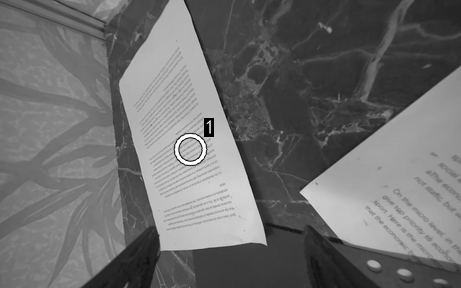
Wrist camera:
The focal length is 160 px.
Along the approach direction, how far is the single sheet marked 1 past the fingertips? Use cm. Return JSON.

{"result_cm": 12.7}

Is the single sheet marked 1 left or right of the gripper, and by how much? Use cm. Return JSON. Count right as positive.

{"right_cm": -5.0}

